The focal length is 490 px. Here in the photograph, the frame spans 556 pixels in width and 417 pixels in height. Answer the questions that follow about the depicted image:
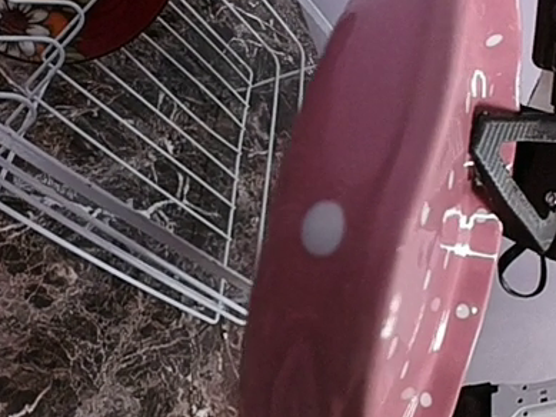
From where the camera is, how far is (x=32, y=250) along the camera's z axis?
0.894 feet

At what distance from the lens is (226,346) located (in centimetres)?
39.7

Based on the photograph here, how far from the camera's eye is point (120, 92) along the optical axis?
0.368 meters

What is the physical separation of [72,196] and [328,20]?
0.618 m

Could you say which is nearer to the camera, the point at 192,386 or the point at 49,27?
the point at 49,27

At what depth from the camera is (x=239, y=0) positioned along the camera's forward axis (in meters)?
0.566

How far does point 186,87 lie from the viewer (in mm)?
440

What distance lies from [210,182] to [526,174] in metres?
0.286

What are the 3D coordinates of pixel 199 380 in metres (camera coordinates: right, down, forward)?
(-0.060, 0.133, 0.360)

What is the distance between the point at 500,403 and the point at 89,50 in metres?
0.561

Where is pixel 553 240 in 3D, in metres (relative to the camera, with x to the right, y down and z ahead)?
(0.131, 0.016, 0.208)

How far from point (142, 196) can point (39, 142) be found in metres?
0.093

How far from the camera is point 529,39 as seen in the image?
0.638 m

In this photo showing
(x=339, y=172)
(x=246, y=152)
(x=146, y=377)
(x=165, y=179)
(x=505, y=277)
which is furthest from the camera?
(x=505, y=277)

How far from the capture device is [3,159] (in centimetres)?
26.9

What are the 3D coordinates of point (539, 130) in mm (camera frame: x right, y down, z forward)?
(111, -32, 186)

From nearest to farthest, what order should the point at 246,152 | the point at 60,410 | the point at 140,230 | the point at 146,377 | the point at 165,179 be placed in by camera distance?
the point at 60,410, the point at 146,377, the point at 140,230, the point at 165,179, the point at 246,152

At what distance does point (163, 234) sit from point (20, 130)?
137mm

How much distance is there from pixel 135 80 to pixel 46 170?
0.127 m

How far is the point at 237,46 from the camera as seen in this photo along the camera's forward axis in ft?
1.758

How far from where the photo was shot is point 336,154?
58 millimetres

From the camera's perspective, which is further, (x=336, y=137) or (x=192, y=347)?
(x=192, y=347)

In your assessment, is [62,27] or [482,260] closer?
[482,260]
